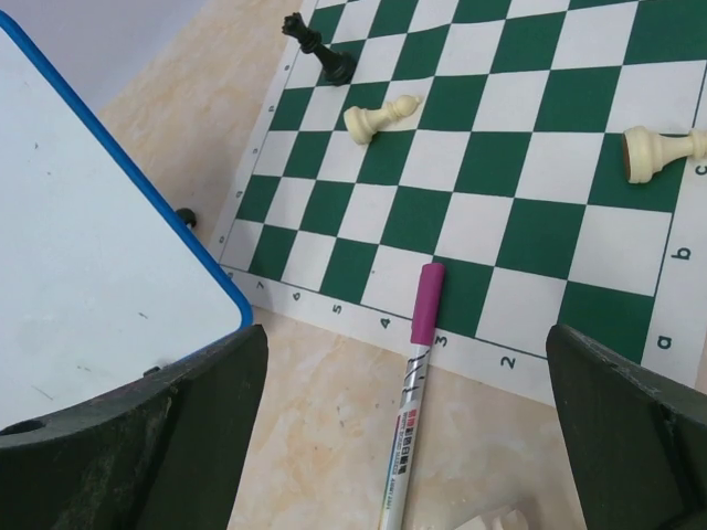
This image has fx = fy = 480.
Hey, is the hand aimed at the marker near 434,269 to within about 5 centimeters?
Nope
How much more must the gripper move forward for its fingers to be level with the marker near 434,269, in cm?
8 centimeters
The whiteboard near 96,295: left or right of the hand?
Left
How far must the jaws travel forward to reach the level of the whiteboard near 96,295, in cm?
10 centimeters
